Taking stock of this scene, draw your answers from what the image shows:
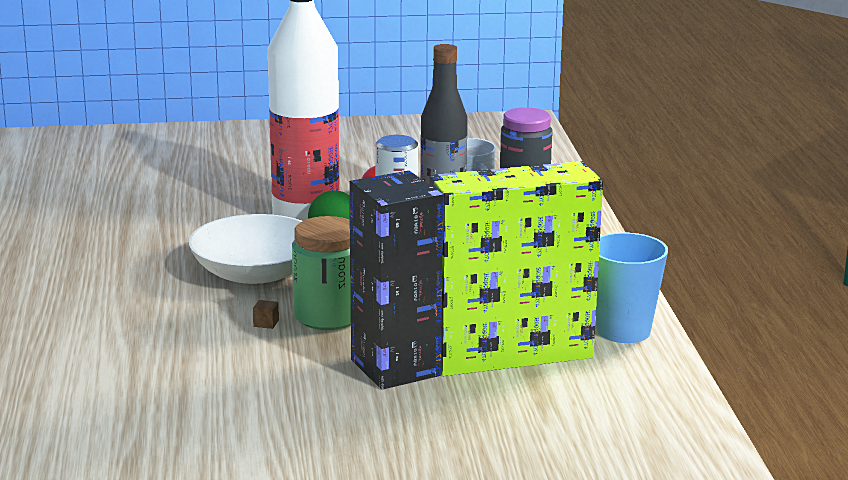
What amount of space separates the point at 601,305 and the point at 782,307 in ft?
5.251

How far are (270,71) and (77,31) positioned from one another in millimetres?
503

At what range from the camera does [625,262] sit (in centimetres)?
178.1

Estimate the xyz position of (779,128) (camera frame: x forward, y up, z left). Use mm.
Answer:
(4335, 294, -937)

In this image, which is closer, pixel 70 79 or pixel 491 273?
pixel 491 273

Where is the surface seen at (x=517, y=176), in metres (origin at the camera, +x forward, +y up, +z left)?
(1.724, 0.067, -0.098)

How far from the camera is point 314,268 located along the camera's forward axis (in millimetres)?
1820

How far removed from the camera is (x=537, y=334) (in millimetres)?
1766

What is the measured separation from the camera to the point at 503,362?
176.9 cm

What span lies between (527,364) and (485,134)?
74.3cm

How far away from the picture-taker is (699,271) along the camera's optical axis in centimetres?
349.2

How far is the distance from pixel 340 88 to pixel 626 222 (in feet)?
4.501

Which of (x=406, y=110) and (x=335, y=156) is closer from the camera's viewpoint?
(x=335, y=156)

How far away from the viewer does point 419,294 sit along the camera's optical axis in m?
1.705

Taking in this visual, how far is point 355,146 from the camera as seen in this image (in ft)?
7.900

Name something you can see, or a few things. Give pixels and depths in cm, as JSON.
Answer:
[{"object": "box", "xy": [396, 278], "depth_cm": 168.4}, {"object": "jar", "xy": [322, 273], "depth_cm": 182.1}]

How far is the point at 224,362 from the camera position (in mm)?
1781
